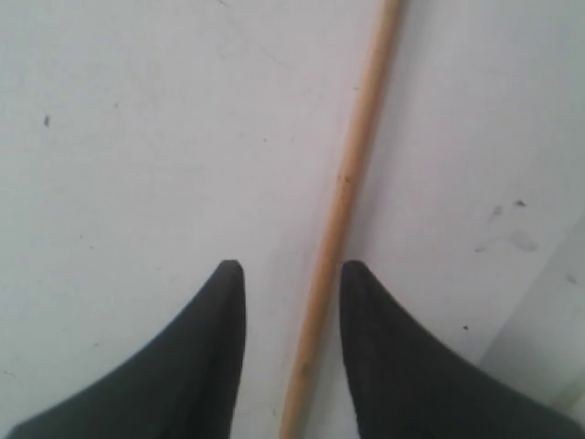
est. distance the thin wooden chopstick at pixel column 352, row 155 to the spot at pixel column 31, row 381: 13 centimetres
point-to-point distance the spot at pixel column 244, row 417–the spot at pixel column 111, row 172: 10 centimetres
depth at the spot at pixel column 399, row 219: 15 centimetres
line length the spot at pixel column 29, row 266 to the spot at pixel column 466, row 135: 15 centimetres
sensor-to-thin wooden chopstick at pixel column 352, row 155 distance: 15 centimetres
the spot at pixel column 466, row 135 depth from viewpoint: 15 centimetres
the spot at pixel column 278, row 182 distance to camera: 15 centimetres
